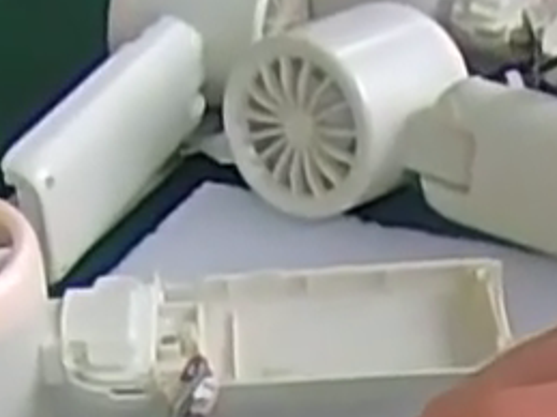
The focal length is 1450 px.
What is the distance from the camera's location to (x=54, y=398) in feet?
1.133

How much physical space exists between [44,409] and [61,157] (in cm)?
7.5

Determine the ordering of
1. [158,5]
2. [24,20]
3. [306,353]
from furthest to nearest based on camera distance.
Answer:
[24,20]
[158,5]
[306,353]

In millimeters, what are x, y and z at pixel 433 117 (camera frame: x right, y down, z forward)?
(43, -25, 404)

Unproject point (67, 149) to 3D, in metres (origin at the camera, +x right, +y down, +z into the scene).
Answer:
(-0.057, -0.016, 0.390)

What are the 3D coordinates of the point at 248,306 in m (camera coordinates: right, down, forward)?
(-0.008, 0.025, 0.363)

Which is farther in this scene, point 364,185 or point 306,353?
point 364,185

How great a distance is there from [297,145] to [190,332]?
0.302ft

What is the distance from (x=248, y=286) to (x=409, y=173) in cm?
7.5

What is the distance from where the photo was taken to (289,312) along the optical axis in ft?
1.189

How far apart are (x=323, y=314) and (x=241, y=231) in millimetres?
72

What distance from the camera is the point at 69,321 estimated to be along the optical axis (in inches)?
13.31

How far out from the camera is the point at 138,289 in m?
0.352

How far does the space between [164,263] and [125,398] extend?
8.6 centimetres

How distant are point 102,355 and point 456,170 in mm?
125

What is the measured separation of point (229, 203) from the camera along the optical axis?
0.438 m

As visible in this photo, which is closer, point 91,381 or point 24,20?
point 91,381

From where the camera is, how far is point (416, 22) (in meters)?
0.440

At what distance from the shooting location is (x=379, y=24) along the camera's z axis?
17.10 inches

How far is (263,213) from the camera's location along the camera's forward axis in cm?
43.2

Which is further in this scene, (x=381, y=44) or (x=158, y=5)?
(x=158, y=5)

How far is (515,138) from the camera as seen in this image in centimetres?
39.3

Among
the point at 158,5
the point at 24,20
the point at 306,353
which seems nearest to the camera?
the point at 306,353
